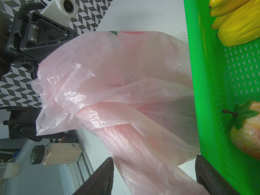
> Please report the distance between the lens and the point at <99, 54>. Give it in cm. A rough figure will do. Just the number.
12
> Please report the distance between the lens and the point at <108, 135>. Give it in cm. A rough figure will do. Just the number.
9
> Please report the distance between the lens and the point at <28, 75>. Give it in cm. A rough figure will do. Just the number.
64
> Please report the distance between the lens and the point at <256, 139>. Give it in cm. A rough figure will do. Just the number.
9
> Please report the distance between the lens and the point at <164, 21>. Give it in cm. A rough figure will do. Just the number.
32
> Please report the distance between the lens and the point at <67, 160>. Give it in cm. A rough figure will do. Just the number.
36
